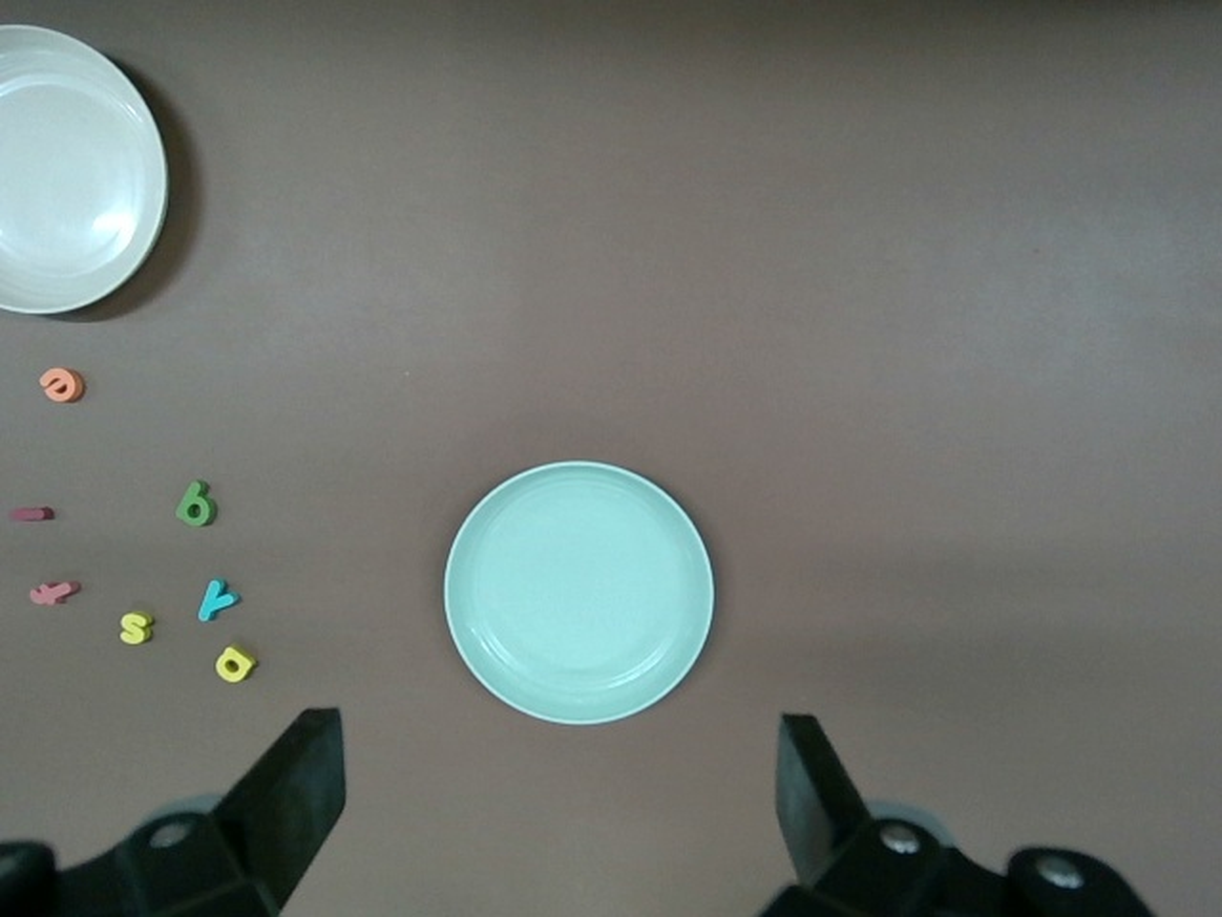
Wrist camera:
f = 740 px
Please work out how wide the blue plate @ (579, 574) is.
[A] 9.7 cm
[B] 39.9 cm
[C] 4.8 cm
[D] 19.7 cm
[D]
